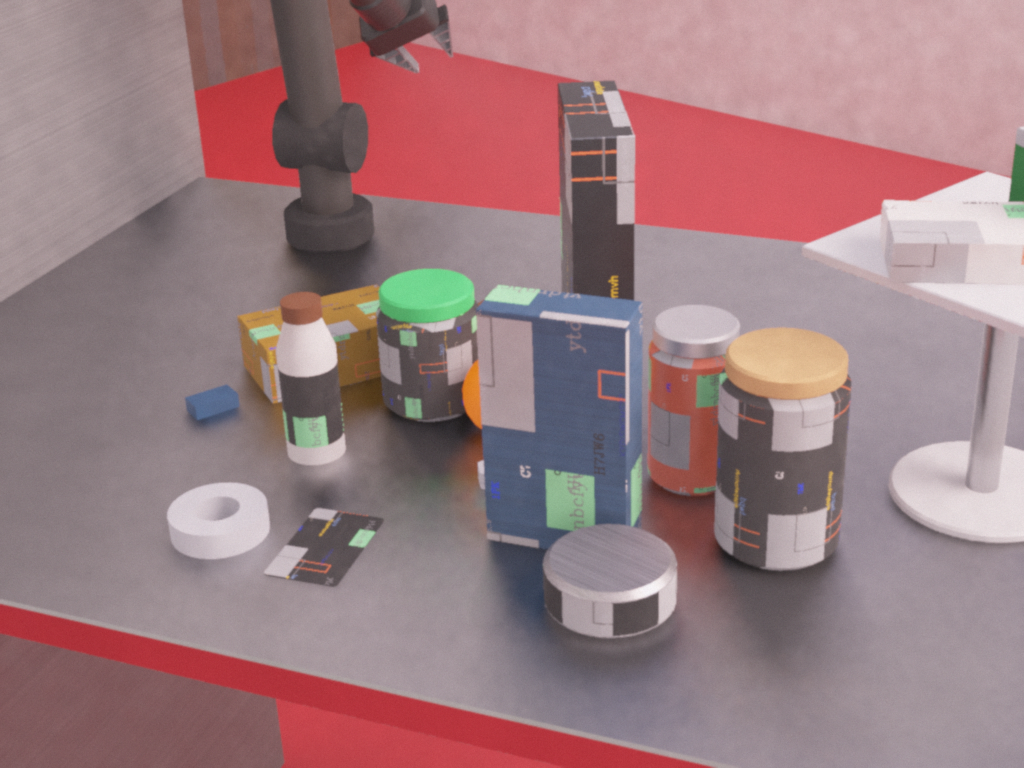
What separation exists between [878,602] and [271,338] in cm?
53.6

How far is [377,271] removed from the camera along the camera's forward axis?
4.840 feet

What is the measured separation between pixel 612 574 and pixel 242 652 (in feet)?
0.78

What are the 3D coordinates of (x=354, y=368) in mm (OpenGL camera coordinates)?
(-131, 13, -1261)

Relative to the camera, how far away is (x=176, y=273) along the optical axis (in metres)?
1.49

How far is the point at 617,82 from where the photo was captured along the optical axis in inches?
194.79

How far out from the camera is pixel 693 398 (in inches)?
41.40

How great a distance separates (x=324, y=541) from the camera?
1.06 meters

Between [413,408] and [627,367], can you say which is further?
[413,408]

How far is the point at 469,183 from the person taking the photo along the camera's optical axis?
4217 mm

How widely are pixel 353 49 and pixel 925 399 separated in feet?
14.91

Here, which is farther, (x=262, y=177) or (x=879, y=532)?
(x=262, y=177)

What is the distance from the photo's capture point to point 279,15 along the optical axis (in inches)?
55.59

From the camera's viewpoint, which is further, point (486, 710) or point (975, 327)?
point (975, 327)

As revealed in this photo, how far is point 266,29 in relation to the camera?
524.2 centimetres

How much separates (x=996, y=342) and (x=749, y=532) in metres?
0.21

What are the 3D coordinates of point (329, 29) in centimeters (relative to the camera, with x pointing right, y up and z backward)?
(-17.2, 33.4, -143.5)

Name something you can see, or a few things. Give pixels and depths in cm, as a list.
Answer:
- bottle [309,382]: 111.9 cm
